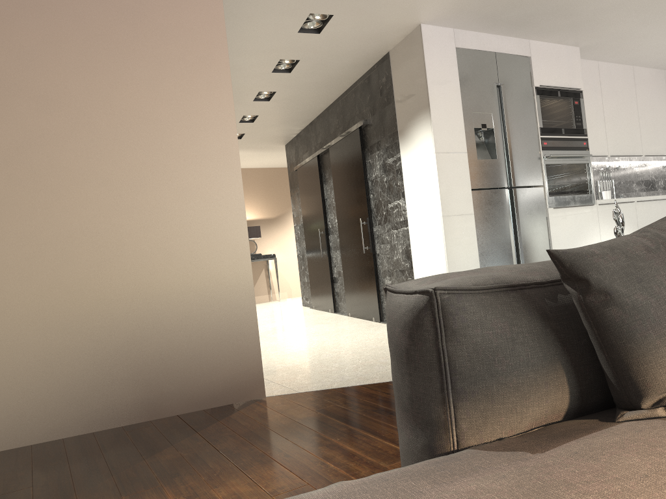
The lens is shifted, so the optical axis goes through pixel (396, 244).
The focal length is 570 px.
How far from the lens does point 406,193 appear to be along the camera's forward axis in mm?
5065

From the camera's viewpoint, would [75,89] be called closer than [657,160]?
Yes

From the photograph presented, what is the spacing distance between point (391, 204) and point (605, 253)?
4.39 m

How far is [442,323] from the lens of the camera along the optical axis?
109 cm

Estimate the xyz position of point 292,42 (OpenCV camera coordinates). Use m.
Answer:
(-0.84, -1.63, 4.64)

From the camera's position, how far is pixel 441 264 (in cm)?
462

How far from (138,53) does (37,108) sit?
57 cm

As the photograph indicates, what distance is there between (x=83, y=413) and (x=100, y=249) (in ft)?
2.71

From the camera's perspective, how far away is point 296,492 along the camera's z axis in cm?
186

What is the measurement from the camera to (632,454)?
832 mm

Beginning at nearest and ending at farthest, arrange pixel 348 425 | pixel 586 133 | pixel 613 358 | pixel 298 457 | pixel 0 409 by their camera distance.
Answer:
pixel 613 358, pixel 298 457, pixel 348 425, pixel 0 409, pixel 586 133

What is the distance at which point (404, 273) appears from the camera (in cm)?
526

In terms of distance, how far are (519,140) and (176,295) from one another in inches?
128

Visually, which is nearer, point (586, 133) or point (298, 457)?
point (298, 457)

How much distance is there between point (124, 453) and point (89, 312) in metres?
0.79

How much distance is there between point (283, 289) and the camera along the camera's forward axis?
426 inches

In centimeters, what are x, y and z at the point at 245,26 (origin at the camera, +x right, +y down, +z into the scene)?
(-111, -161, 424)

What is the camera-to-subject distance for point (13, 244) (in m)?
2.77

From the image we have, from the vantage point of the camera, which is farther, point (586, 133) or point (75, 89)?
point (586, 133)

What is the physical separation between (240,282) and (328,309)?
14.1ft

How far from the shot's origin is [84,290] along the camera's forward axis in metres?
2.89

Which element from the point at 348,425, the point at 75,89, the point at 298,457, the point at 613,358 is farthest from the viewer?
the point at 75,89

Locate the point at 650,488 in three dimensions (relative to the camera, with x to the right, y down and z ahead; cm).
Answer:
(32, 31, 72)
